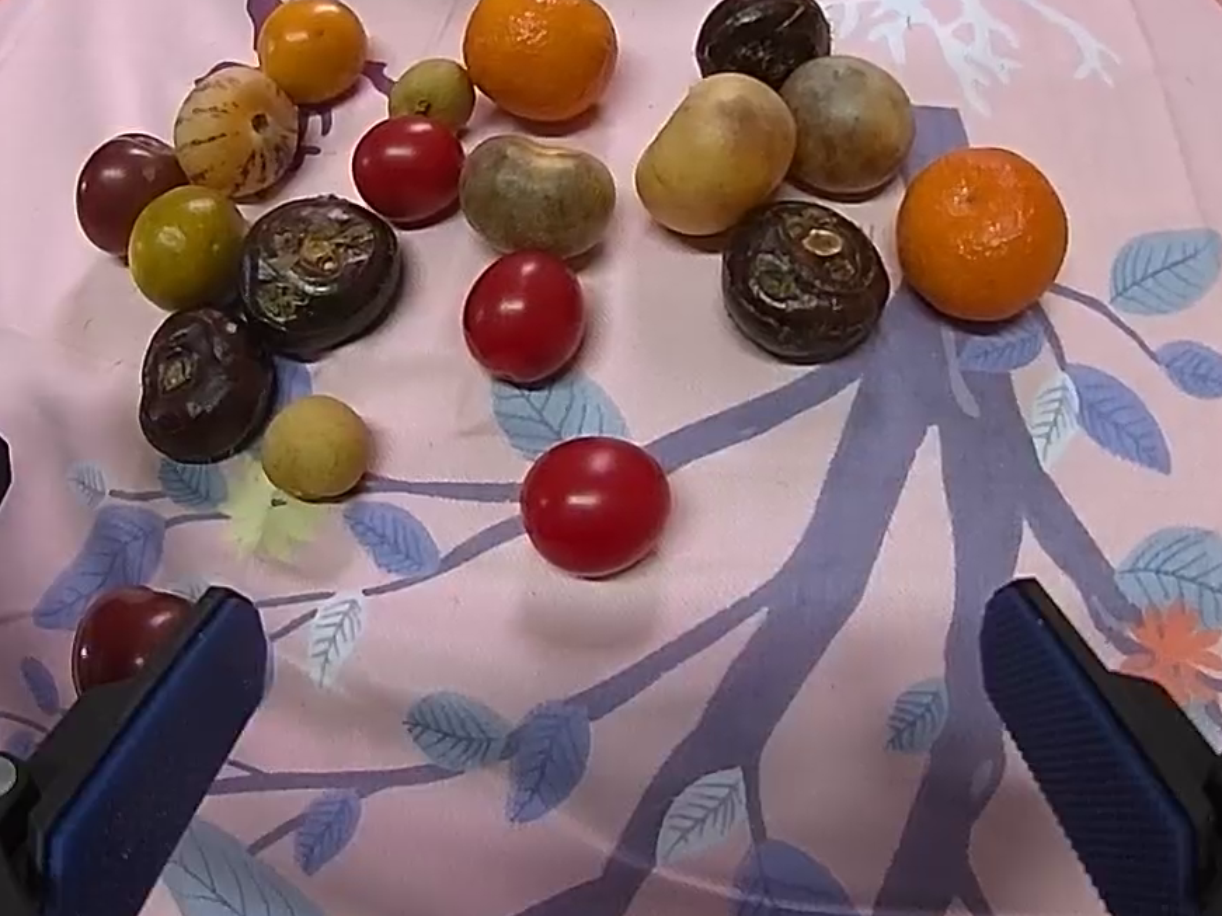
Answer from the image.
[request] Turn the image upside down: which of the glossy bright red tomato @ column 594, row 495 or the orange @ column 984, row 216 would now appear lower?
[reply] The orange.
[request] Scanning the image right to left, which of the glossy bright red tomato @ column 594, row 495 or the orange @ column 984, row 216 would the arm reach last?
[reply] The glossy bright red tomato.
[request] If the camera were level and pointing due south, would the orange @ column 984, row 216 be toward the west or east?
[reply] West.
